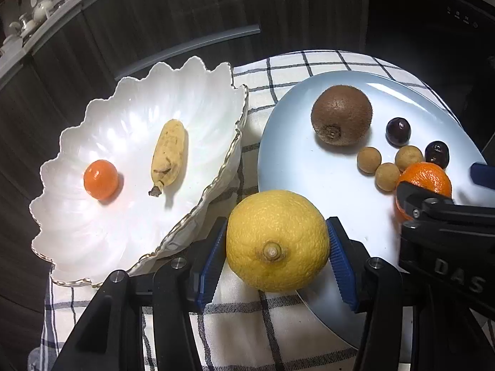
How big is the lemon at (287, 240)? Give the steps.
True span ≈ 4.6 cm
Endpoints: (226, 240), (329, 240)
Span in the image = 329 − 226 = 103 px
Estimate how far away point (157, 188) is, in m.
0.173
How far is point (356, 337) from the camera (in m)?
0.098
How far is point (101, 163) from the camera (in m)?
0.187
